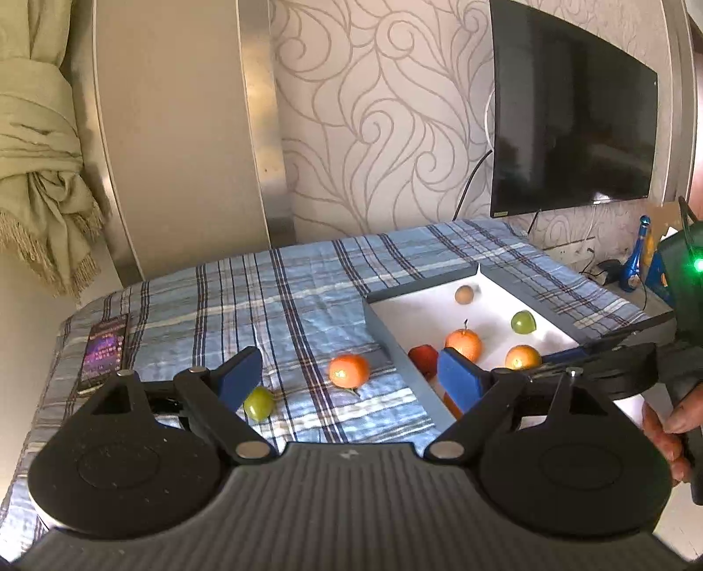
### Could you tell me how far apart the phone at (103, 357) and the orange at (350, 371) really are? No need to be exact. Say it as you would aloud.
thirty-four centimetres

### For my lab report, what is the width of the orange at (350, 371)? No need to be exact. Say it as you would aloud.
four centimetres

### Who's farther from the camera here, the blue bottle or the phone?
the blue bottle

